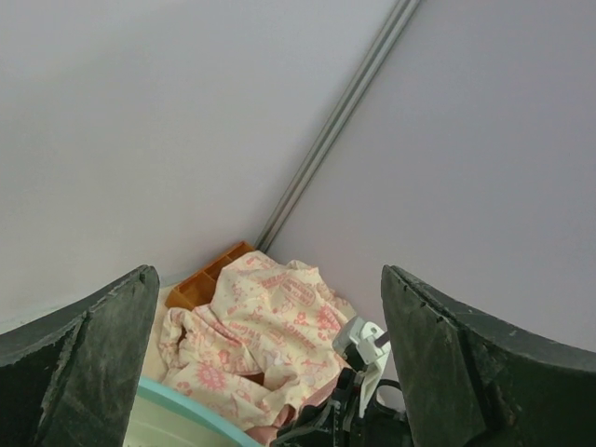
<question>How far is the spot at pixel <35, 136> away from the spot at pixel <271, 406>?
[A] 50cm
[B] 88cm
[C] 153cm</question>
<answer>A</answer>
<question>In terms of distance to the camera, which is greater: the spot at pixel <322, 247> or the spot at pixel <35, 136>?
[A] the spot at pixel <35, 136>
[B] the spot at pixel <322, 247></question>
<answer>B</answer>
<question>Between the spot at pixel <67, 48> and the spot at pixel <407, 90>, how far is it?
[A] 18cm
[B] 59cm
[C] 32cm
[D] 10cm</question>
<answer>B</answer>
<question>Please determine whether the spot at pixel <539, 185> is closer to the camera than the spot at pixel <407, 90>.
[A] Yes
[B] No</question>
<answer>A</answer>
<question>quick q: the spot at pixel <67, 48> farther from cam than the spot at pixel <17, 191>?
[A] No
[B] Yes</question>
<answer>A</answer>
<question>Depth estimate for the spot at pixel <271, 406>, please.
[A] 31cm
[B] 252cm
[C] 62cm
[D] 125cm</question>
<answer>C</answer>
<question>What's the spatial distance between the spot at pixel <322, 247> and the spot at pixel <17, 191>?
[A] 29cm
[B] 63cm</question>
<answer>B</answer>
